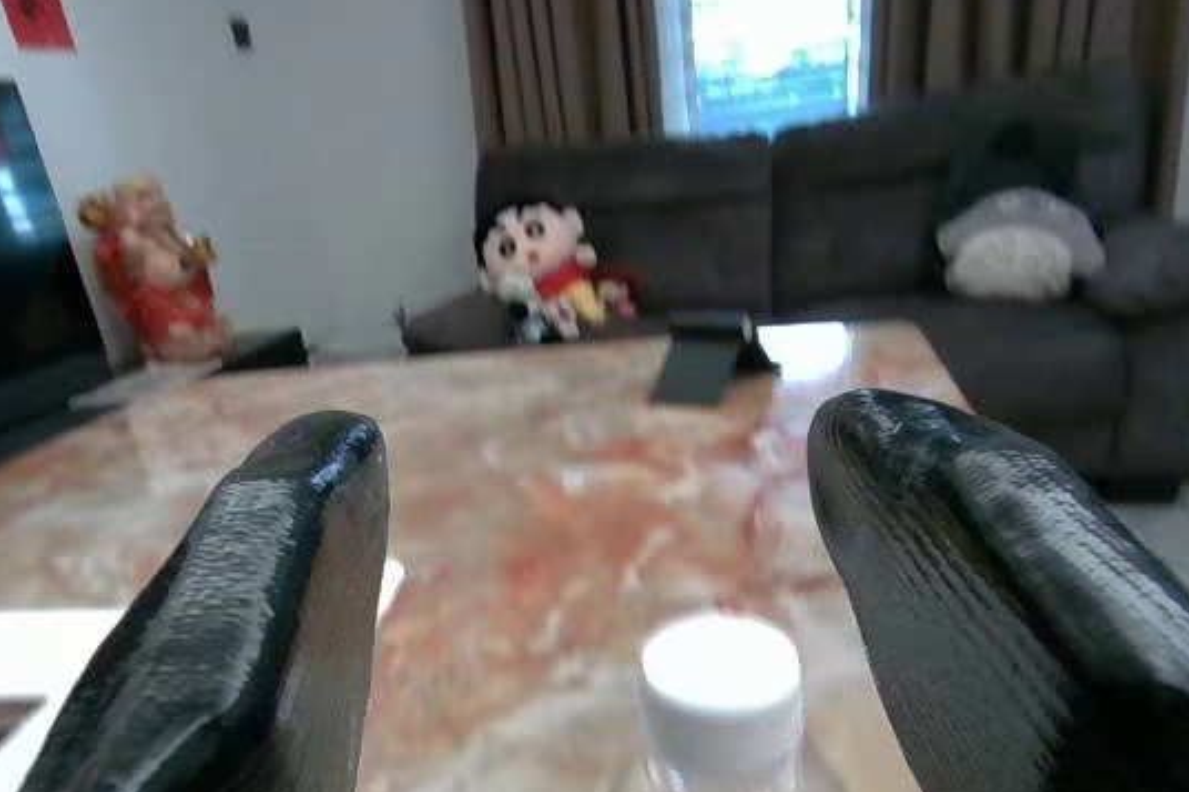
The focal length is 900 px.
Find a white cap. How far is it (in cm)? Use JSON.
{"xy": [724, 704], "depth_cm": 16.1}
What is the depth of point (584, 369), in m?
0.966
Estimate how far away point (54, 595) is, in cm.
61.0
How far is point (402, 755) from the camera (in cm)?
40.0
